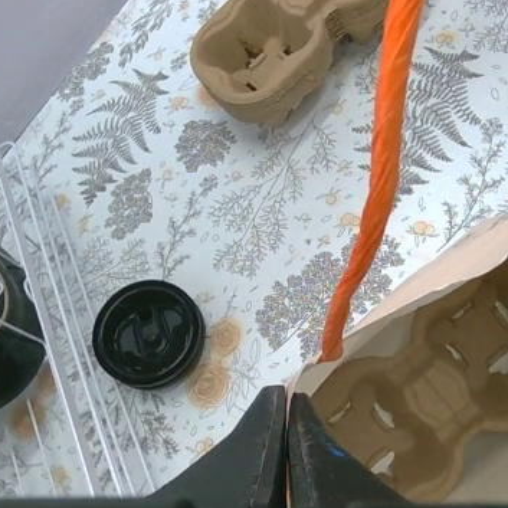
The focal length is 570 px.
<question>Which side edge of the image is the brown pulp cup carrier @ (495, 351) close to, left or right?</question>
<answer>right</answer>
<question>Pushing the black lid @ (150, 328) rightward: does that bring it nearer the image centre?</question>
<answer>yes</answer>
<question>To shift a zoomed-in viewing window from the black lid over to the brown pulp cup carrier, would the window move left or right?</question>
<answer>right</answer>
